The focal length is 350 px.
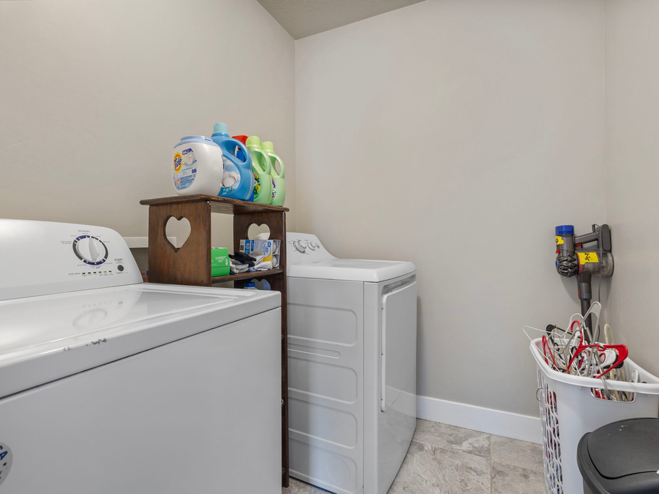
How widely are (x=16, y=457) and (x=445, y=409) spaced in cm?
204

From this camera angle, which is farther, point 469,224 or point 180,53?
point 469,224

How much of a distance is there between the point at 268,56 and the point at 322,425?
208cm

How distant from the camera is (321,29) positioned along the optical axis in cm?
234

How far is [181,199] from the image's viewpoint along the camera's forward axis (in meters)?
1.06

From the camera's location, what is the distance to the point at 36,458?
414 mm

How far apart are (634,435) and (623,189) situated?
3.67 feet

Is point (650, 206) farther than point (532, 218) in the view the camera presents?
No

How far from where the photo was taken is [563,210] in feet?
5.85

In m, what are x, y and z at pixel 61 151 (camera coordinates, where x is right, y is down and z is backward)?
(-0.87, -0.31, -1.10)

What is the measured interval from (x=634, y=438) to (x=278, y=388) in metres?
0.75

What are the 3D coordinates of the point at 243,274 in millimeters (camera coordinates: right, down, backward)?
(-296, 94, -1181)

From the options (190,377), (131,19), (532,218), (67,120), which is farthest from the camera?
(532,218)

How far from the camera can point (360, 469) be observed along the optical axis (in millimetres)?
1381

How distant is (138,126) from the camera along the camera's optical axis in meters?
1.34

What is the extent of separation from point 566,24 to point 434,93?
664 mm

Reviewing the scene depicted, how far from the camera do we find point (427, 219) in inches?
81.2

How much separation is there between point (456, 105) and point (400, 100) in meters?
0.33

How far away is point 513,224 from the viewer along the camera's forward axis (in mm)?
1882

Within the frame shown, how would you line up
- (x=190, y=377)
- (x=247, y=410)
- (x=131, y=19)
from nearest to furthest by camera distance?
1. (x=190, y=377)
2. (x=247, y=410)
3. (x=131, y=19)

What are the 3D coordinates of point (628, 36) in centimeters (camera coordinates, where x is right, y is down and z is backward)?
(116, -82, -140)

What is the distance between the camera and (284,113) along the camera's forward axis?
232 cm
